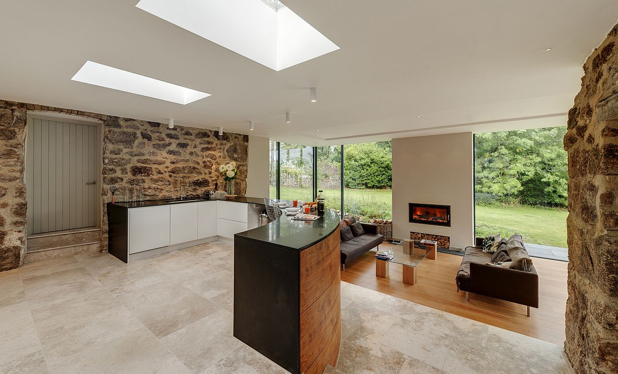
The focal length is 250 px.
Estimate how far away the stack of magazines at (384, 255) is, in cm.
419.1
